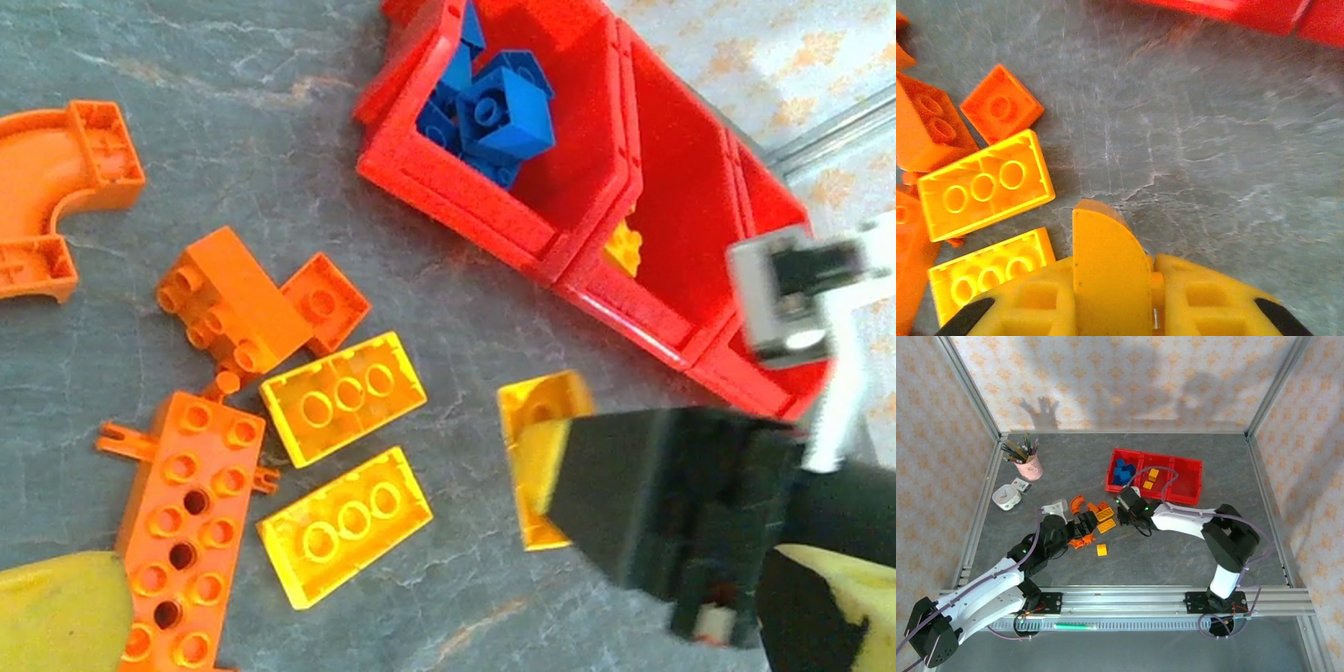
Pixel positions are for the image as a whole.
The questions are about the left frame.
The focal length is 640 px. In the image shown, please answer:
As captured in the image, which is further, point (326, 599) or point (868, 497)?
point (326, 599)

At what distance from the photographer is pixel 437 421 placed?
0.949 feet

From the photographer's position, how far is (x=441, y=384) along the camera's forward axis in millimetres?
299

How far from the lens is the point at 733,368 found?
41.1 cm

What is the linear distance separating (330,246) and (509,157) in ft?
0.377

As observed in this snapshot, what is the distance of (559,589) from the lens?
0.301 m

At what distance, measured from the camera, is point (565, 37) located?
1.291 ft

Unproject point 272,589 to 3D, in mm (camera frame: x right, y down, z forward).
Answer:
(-60, 86, 214)

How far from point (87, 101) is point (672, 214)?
359 millimetres

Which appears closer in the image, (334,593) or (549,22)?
(334,593)

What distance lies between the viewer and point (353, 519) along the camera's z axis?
0.235 metres

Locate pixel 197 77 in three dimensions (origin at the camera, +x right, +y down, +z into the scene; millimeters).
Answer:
(-106, -110, 270)

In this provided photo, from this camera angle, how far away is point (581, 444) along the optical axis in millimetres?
216

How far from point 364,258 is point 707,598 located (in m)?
0.194

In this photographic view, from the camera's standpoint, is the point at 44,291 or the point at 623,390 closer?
the point at 44,291

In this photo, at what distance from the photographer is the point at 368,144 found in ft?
0.924

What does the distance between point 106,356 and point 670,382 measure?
35.0 cm
